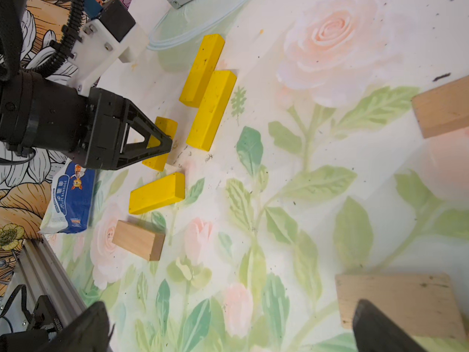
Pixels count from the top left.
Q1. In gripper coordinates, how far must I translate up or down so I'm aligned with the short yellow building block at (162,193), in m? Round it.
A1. 0.07 meters down.

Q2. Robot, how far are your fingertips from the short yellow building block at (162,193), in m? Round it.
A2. About 0.23 meters.

